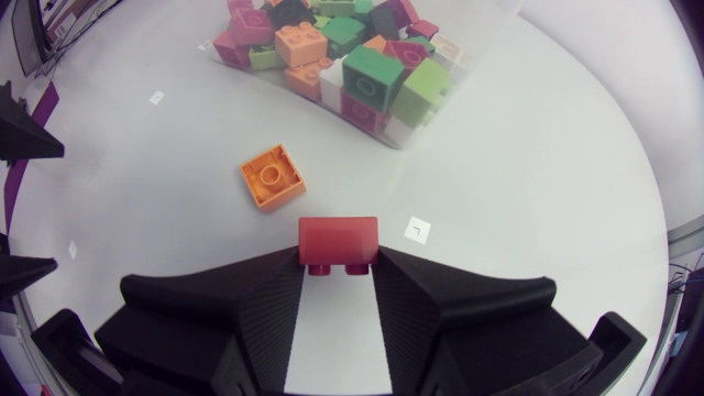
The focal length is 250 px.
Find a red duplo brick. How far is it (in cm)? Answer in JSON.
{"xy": [338, 242], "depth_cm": 9.4}
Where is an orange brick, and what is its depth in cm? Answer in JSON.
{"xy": [273, 177], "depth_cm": 15.8}
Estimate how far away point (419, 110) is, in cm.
12.8
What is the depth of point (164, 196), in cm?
16.6
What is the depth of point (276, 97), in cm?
19.9
